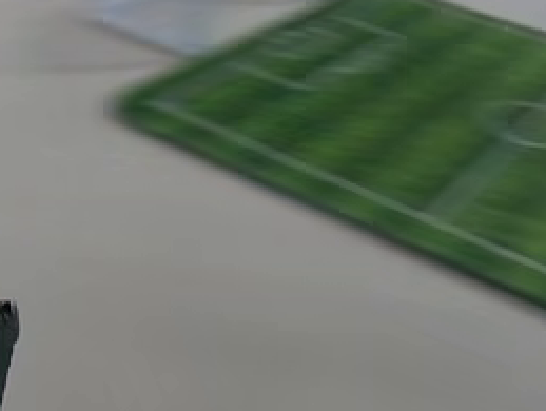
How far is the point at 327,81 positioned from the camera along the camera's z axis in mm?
321

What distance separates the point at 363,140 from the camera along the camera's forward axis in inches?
11.21

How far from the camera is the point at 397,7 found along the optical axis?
1.308 feet

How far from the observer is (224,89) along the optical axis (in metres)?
0.306

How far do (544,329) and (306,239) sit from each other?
0.225 feet

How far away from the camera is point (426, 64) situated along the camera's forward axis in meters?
0.343

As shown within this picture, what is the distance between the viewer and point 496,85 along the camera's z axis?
331mm

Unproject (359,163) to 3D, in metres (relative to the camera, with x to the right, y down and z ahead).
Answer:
(0.027, -0.013, 0.271)

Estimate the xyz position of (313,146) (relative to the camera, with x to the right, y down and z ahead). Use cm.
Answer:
(1.3, -1.9, 27.8)

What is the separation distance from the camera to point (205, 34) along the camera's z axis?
0.345 m

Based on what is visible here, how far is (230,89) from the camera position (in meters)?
0.307

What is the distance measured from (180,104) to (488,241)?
0.384ft

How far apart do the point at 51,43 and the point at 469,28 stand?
18.2cm

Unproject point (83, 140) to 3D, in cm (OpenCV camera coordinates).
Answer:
(-6.3, -2.1, 27.6)

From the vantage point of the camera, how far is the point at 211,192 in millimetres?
255
